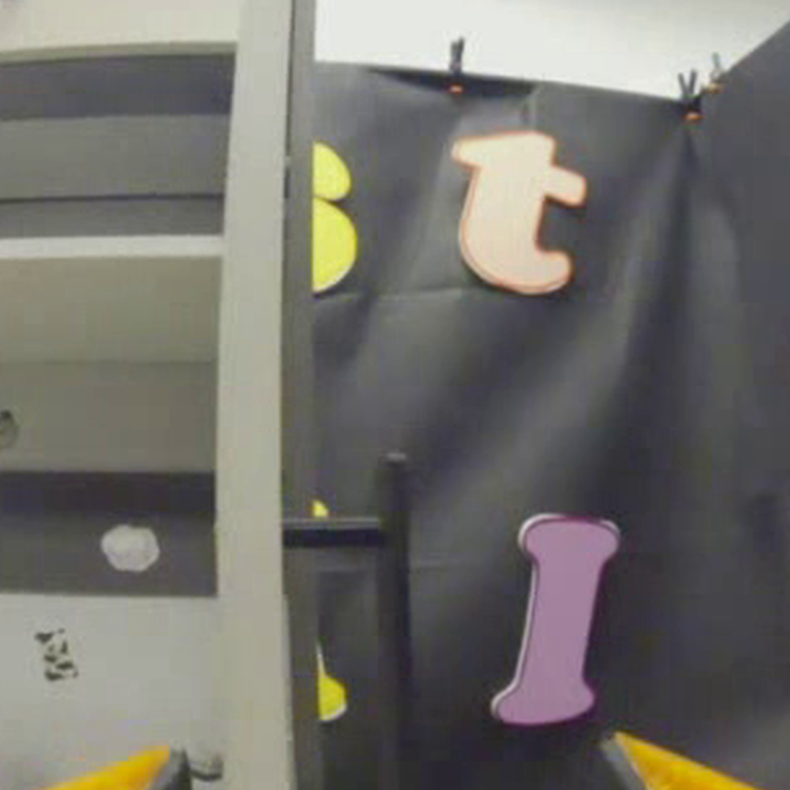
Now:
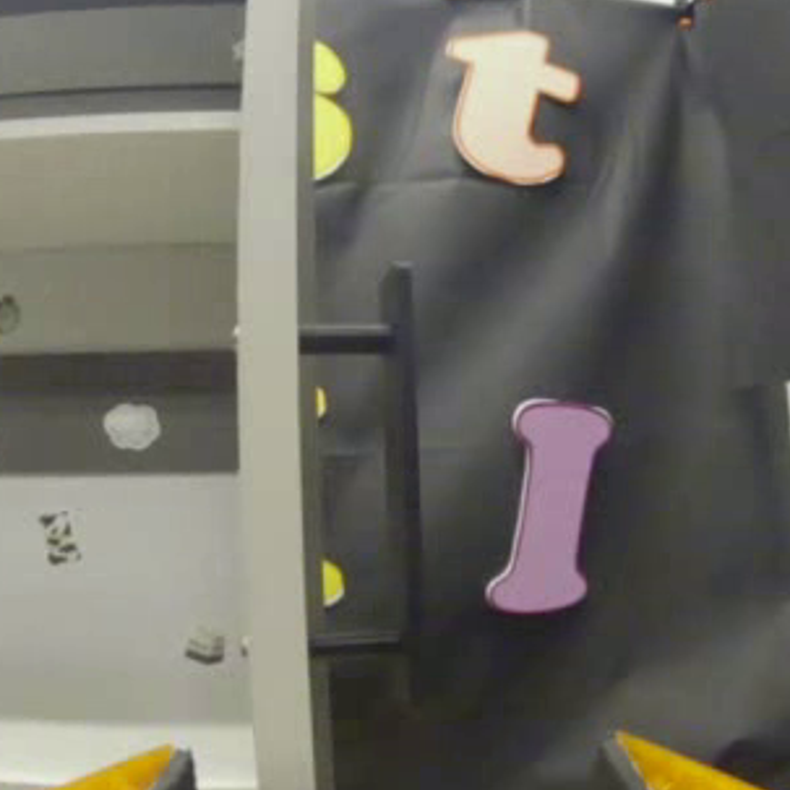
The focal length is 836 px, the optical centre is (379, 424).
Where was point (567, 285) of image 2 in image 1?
[573, 396]
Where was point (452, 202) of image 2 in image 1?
[458, 312]
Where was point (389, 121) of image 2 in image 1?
[395, 228]
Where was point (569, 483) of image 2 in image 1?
[576, 597]
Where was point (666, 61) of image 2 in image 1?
[673, 159]
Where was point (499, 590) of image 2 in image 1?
[504, 704]
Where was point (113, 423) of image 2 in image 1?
[111, 543]
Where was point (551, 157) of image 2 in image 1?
[558, 264]
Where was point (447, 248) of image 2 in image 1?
[452, 361]
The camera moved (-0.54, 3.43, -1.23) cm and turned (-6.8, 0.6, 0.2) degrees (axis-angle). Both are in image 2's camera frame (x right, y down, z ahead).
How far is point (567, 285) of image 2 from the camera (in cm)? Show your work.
Same point in image 1: (573, 396)
Lens distortion: too large to triangulate
Depth ≈ 113.2 cm
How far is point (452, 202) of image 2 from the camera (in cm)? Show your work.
Same point in image 1: (458, 312)
Lens distortion: too large to triangulate
Depth ≈ 111.7 cm
